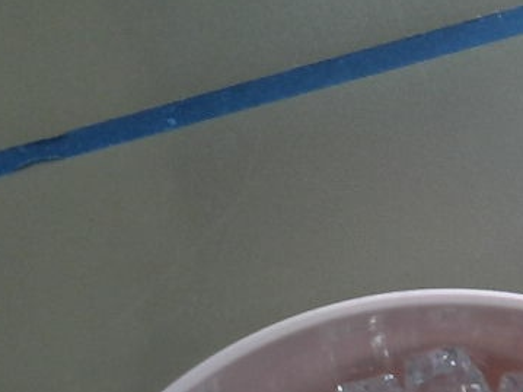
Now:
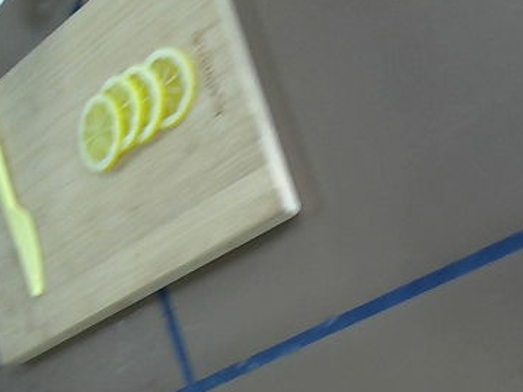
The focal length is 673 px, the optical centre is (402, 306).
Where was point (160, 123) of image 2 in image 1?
out of view
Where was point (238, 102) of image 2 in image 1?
out of view
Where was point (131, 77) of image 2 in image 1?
out of view
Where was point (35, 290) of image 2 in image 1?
out of view
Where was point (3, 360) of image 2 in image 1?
out of view
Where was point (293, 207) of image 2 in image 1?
out of view
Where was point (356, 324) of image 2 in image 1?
out of view
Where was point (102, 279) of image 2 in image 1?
out of view
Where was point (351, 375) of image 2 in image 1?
out of view
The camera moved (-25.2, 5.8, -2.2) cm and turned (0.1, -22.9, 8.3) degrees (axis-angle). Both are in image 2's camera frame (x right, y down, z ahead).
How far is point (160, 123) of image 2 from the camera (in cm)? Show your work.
In image 1: out of view, so can't triangulate
Depth by eye ~ 49.4 cm
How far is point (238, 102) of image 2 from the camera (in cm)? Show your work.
In image 1: out of view, so can't triangulate
Depth by eye ~ 46.7 cm
